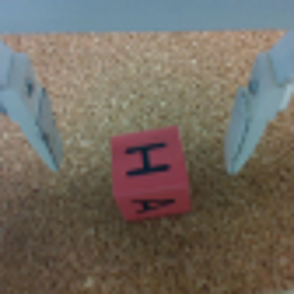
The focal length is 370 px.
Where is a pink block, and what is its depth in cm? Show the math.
Position in the image: (152, 180)
Edge pixels: (114, 179), (184, 168)
Span in pixels = √((184 − 114)² + (179 − 168)²) = 71 px
True span ≈ 3.2 cm
Depth = focal length × true span / span in pixels = 370 × 3.2 / 71 = 16.7 cm
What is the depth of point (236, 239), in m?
0.183
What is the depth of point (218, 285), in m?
0.173
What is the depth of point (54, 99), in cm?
24.2
